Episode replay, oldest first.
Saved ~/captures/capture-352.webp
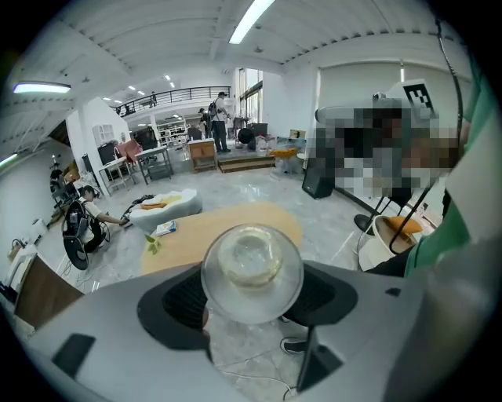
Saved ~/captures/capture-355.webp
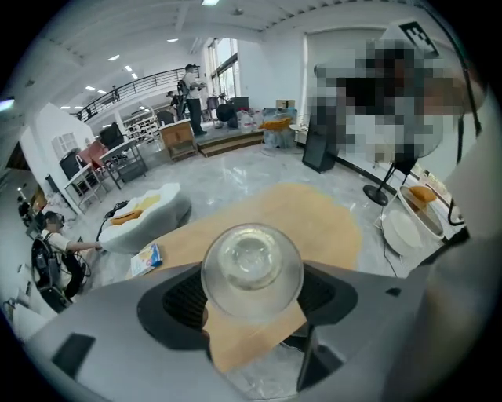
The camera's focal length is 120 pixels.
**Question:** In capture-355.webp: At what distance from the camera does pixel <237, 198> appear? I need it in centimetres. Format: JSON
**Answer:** {"estimate_cm": 134}

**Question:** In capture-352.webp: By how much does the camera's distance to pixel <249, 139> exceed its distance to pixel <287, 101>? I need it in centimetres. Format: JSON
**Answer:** {"estimate_cm": 90}

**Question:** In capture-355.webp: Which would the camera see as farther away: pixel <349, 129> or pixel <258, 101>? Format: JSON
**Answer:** {"estimate": "pixel <258, 101>"}

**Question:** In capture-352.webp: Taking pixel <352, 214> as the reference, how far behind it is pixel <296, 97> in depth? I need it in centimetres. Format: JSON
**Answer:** {"estimate_cm": 85}

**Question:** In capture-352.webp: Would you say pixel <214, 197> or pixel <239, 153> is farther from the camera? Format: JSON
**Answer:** {"estimate": "pixel <239, 153>"}

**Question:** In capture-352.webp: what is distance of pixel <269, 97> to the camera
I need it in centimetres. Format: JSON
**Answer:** {"estimate_cm": 348}

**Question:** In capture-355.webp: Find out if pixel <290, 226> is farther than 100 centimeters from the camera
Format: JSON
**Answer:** {"estimate": false}

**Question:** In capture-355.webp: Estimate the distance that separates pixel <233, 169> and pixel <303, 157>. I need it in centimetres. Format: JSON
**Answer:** {"estimate_cm": 119}

